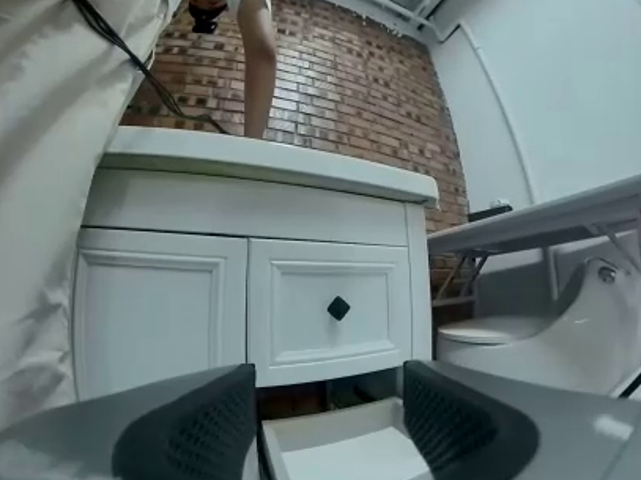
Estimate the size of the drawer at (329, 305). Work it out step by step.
Physical size: about 21.4 cm
Endpoints: (329, 244), (329, 378)
Size in pixels = 378 - 244 = 134 px
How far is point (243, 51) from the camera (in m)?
0.918
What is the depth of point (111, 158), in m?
0.266
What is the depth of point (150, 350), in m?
0.267
